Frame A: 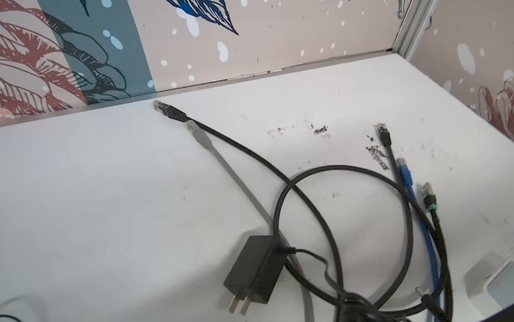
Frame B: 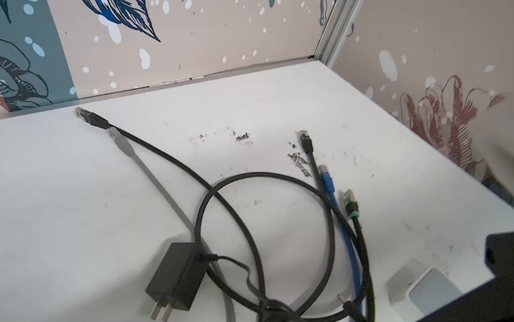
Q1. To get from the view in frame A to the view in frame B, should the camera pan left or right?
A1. right

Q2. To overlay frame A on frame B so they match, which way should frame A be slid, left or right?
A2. left

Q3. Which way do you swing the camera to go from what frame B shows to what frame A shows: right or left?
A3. left

